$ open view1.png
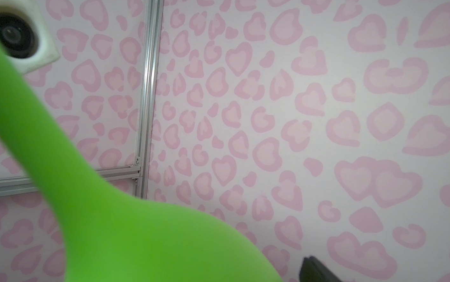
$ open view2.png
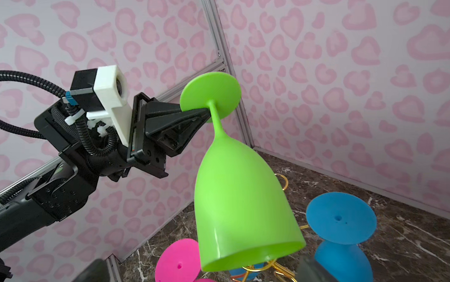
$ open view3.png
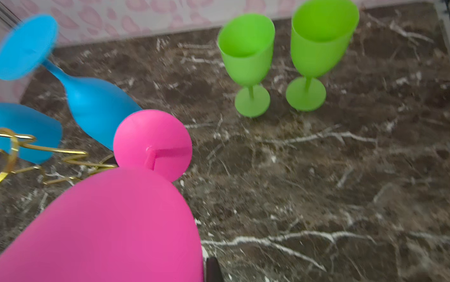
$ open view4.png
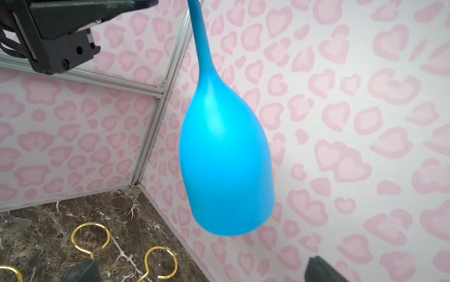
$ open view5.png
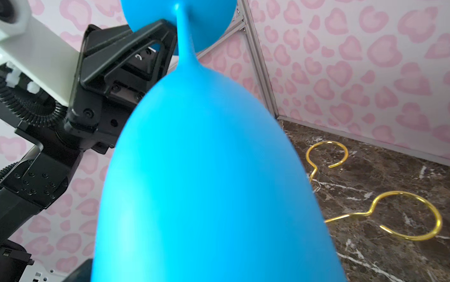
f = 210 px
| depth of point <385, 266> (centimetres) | 45.3 |
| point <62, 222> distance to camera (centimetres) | 60.9 |
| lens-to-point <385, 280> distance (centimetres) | 43.7 |
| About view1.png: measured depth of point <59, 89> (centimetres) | 47.8 |
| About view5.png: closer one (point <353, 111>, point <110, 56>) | point <110, 56> |
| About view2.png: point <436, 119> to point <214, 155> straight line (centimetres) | 56.4 |
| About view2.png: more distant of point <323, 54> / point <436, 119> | point <323, 54> |
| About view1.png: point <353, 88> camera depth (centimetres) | 43.3 |
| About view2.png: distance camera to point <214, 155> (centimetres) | 18.2 |
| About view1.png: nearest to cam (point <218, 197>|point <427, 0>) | point <427, 0> |
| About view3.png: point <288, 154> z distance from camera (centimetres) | 42.2 |
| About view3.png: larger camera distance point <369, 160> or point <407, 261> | point <369, 160> |
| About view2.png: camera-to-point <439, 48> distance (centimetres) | 45.4 |
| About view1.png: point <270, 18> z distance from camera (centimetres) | 51.2 |
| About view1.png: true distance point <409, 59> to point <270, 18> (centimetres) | 27.0 |
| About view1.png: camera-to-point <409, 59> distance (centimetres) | 39.7 |
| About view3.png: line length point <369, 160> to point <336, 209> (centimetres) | 10.0 |
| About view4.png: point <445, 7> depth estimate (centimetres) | 44.2 |
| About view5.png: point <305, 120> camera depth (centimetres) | 88.4 |
